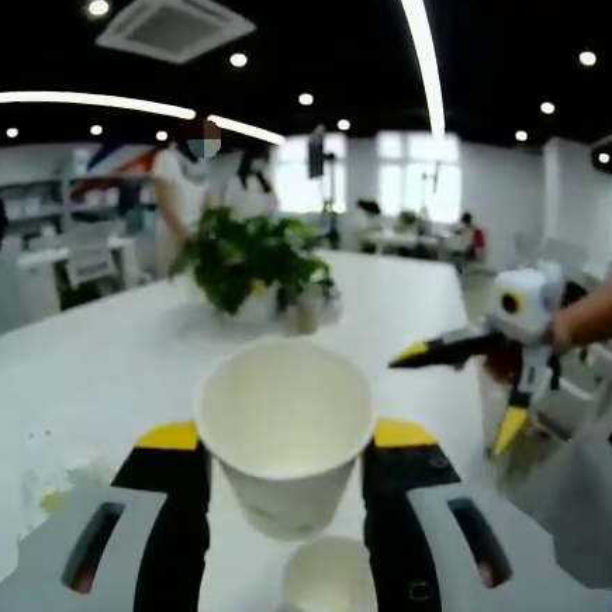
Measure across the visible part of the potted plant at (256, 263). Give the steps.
True size ≈ 21.6 cm
Opposite edges: (250, 303), (264, 217)
Size in the image = √((264 - 250)² + (303 - 217)²) = 87 px
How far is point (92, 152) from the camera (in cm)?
420.7
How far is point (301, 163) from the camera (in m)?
5.521
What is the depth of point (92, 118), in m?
3.958
